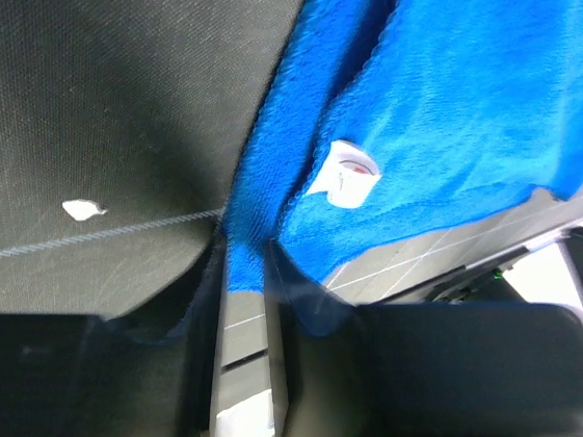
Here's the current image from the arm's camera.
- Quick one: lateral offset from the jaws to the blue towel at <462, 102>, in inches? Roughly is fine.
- It comes to 3 in right.
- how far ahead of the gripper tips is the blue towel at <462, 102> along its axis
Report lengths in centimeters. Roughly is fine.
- About 3 cm, forward only.
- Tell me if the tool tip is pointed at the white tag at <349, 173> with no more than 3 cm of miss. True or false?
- false
